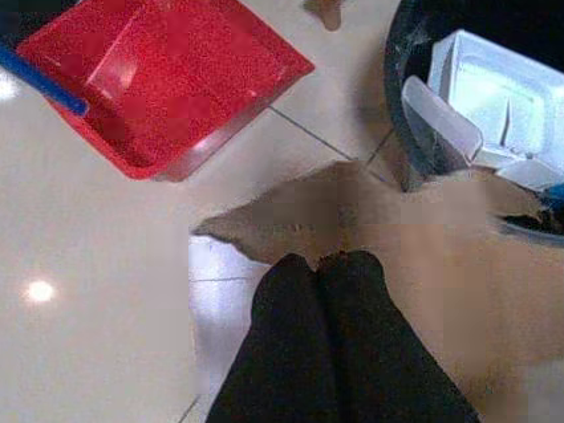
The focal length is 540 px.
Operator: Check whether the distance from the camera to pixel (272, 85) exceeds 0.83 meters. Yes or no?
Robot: No
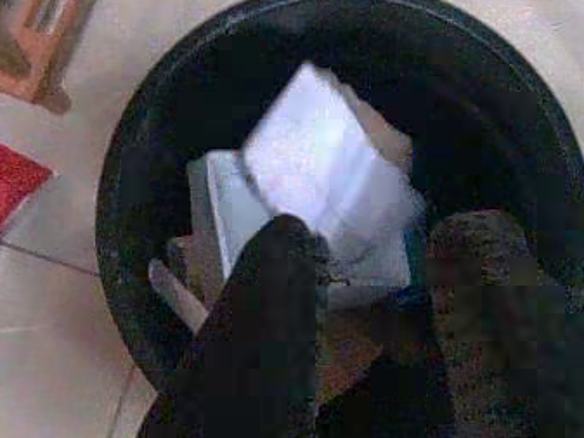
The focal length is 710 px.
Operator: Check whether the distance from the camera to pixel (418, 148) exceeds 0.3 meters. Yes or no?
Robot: Yes
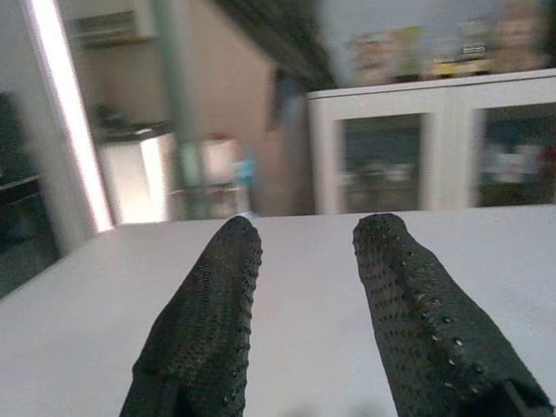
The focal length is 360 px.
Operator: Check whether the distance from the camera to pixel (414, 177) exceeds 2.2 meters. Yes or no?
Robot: No
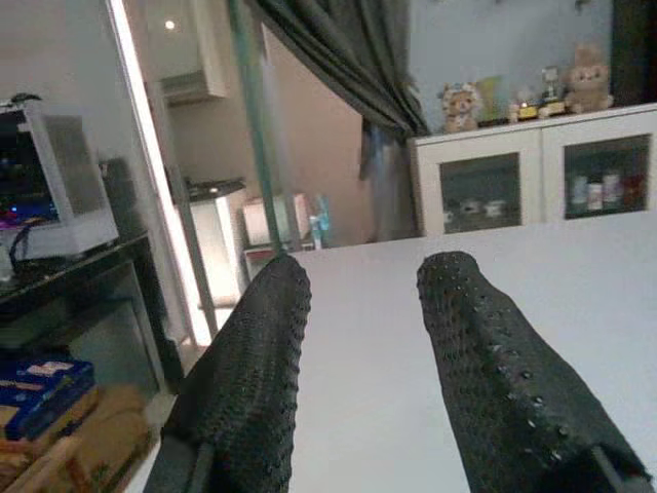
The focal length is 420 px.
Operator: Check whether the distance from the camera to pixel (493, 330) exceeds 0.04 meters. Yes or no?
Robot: Yes
